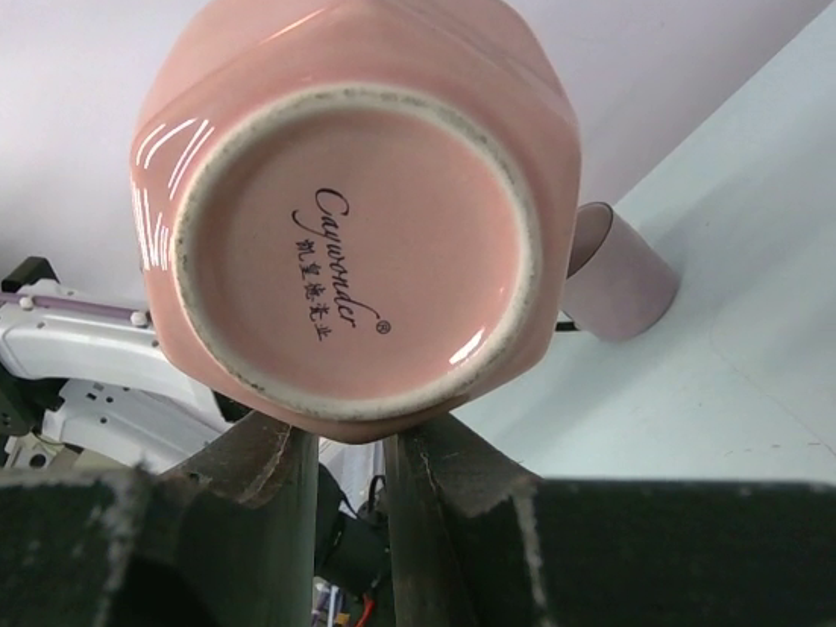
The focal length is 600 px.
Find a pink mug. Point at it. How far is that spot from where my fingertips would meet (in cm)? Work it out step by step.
Where the fingertips would meet: at (352, 370), depth ≈ 14.9 cm
Pink mug: at (355, 151), depth ≈ 8.4 cm
Forward = object depth - fingertip depth = 8.4 - 14.9 = -6.5 cm
Right of the fingertips ≈ 0.1 cm
Down from the fingertips ≈ -3.8 cm
Straight-line distance = √(forward² + right² + down²) = √((-6.5)² + 0.1² + (-3.8)²) = 7.5 cm
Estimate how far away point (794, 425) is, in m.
0.332
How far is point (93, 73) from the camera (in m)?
0.667
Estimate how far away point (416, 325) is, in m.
0.094
